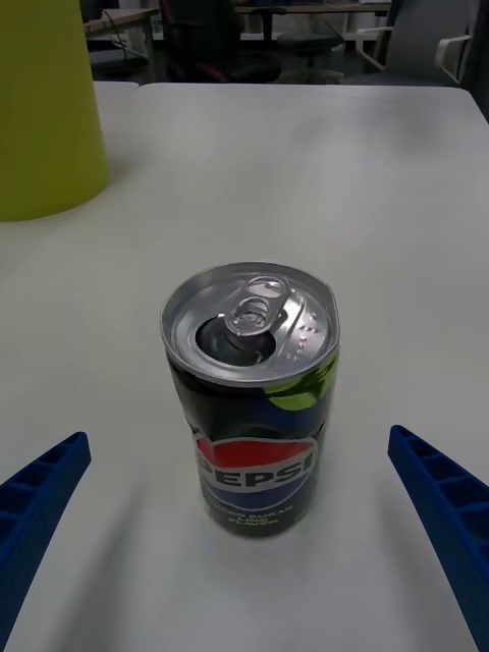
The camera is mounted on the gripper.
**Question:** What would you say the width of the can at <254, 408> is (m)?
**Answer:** That'd be about 0.047 m.

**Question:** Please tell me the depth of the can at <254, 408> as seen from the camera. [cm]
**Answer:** 10.5 cm from the camera.

